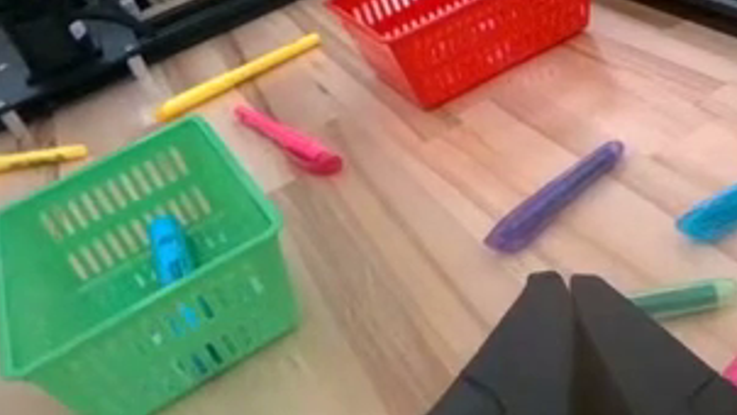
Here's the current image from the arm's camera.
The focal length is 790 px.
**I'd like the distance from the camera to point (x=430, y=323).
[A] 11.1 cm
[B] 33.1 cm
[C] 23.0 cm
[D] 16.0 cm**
B

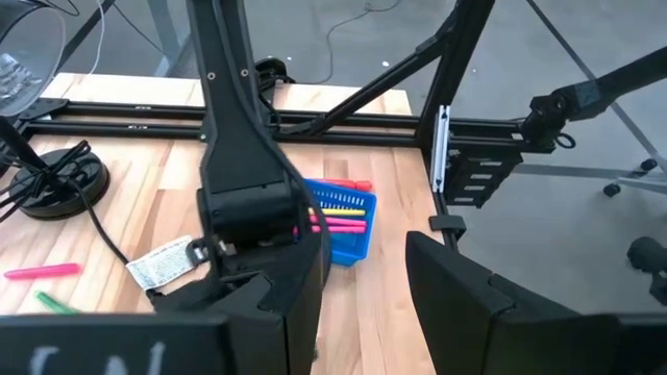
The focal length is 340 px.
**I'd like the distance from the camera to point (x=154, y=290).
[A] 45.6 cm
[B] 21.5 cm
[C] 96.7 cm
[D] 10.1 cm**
A

